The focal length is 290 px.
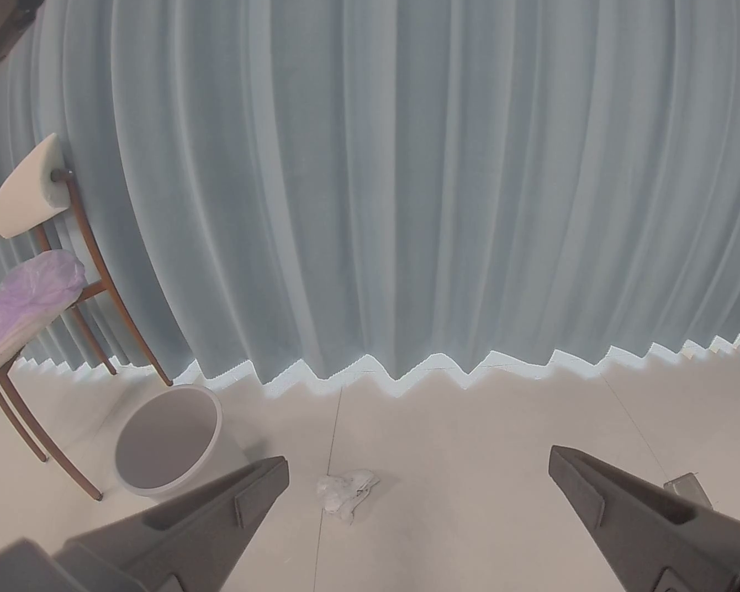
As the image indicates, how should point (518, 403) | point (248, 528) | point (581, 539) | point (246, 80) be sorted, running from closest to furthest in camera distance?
1. point (248, 528)
2. point (581, 539)
3. point (246, 80)
4. point (518, 403)

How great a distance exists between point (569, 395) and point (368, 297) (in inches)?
23.72

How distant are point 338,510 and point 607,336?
2.576ft

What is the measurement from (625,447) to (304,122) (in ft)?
3.265

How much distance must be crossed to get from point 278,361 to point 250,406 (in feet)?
0.485

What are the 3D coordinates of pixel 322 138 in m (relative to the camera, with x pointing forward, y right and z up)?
(0.525, -0.100, 0.301)

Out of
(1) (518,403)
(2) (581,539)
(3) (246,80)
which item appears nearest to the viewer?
(2) (581,539)

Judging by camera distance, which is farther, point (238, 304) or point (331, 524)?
point (238, 304)

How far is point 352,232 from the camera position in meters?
0.614

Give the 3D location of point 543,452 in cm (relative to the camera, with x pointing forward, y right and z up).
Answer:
(51.5, 38.3, -35.6)

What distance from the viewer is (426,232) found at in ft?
1.901

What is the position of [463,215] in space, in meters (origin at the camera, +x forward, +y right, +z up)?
(0.554, 0.185, 0.167)

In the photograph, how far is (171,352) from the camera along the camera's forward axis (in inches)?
32.80

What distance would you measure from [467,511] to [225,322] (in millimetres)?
783

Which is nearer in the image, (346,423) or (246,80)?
(246,80)

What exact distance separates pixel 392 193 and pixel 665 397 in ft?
3.057

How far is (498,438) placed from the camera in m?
0.571

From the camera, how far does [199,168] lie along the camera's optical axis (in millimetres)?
516

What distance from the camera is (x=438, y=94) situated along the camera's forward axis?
44.6 centimetres

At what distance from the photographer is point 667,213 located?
431 millimetres

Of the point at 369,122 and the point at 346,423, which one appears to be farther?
the point at 346,423

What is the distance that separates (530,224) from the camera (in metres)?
0.547

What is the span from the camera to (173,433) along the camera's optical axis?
1.695ft
